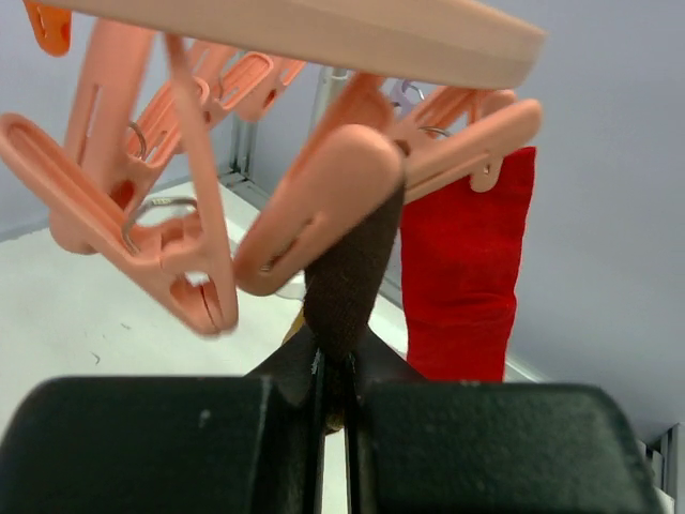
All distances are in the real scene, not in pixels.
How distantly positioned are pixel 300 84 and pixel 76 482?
64.8cm

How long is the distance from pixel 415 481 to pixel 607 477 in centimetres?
1.4

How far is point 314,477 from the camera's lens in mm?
64

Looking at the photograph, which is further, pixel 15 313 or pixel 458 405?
pixel 15 313

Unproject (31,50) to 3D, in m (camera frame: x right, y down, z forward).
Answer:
(-0.316, -0.211, 0.421)

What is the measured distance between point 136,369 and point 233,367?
8.7 cm

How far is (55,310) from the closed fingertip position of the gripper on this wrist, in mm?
381

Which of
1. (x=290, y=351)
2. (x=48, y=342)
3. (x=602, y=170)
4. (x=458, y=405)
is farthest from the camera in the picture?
(x=602, y=170)

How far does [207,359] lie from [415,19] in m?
0.39

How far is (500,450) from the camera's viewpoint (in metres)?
0.03

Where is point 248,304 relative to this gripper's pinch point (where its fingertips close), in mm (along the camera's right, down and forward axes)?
(-103, 33, 325)

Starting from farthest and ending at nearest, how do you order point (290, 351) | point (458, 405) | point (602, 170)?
point (602, 170), point (290, 351), point (458, 405)

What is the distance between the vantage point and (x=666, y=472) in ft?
1.48

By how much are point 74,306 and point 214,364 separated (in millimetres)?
154

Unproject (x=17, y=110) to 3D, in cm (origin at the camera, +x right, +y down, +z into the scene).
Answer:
(-34.1, -15.5, 43.5)

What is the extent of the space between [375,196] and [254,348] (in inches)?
14.90

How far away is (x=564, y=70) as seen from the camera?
0.42 metres

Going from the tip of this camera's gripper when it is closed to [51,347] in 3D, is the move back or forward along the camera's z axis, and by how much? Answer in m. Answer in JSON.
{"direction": "forward", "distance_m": 0.228}

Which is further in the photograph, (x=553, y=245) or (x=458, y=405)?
(x=553, y=245)

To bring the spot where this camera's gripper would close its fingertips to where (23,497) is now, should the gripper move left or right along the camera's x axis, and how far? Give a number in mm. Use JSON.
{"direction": "left", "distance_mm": 19}

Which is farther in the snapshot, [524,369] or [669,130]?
[524,369]

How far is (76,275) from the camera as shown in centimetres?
44.5

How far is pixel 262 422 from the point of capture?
0.03m

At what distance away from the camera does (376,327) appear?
47.1 cm

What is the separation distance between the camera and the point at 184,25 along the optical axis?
54mm

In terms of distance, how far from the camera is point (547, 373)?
1.833ft

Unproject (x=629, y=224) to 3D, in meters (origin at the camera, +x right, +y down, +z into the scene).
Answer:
(0.307, -0.037, 0.446)
